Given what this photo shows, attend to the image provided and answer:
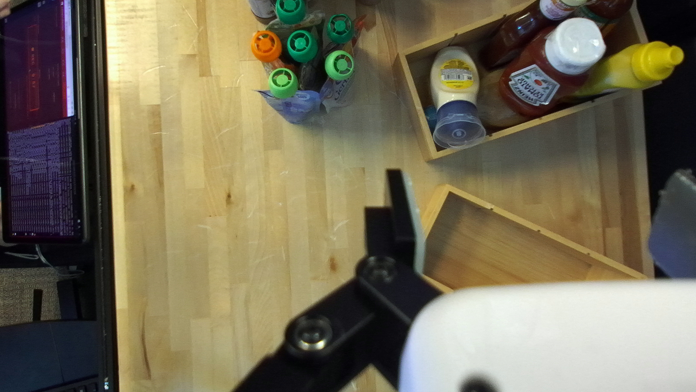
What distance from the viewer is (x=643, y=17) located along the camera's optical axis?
2.727 ft

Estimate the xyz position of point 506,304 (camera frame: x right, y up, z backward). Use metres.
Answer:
(0.027, -0.018, -0.077)

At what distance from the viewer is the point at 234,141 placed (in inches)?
24.95

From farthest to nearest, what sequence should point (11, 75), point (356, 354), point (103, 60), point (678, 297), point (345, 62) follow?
point (11, 75) → point (103, 60) → point (345, 62) → point (356, 354) → point (678, 297)

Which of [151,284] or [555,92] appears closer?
[555,92]

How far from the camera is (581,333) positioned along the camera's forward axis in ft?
0.235

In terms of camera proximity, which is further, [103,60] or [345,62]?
[103,60]

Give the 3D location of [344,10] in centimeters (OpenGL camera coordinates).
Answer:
(-0.5, 26.5, -63.4)

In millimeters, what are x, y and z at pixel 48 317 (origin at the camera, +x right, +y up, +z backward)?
(-940, -381, -1445)

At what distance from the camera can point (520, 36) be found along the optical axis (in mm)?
509

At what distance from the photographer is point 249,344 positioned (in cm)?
63.7

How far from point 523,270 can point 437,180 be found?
174mm

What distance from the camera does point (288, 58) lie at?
0.498 metres

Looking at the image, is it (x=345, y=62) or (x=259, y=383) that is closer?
(x=259, y=383)

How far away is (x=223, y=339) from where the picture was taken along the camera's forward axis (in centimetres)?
63.7

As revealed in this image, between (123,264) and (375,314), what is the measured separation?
2.048ft

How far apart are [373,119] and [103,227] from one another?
0.406 meters

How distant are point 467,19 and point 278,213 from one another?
0.388 meters

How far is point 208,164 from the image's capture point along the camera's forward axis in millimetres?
634

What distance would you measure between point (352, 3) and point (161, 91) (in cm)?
29.7

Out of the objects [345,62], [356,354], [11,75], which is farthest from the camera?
[11,75]

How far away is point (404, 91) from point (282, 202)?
23.0 centimetres

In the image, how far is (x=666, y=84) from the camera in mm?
805
